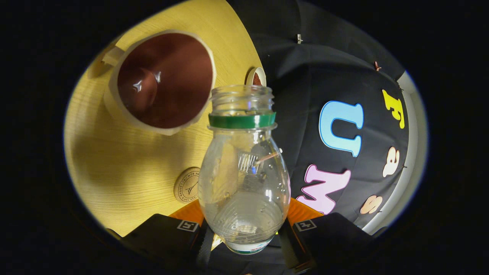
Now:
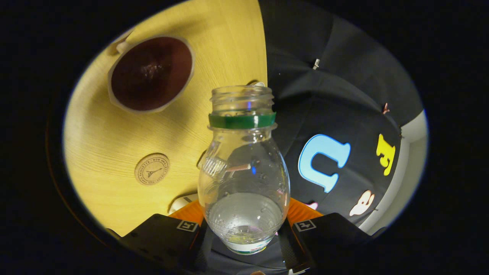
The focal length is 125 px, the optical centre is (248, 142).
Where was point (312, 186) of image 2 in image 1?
[340, 154]
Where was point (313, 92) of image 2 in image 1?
[307, 64]
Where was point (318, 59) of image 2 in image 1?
[299, 34]
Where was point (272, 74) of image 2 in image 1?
[262, 57]
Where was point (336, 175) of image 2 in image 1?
[358, 137]
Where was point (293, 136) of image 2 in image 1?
[307, 109]
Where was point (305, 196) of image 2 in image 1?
[337, 165]
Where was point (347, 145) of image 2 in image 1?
[358, 105]
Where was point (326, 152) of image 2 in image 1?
[341, 116]
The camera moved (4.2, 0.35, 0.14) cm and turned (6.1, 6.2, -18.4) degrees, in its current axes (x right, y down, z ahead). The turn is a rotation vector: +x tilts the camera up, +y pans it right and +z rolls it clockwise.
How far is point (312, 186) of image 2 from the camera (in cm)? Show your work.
Match in image 1: (340, 154)
Lens distortion: too large to triangulate
Depth ≈ 57.1 cm
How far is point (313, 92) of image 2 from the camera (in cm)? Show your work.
Match in image 1: (307, 64)
Lens distortion: too large to triangulate
Depth ≈ 72.1 cm
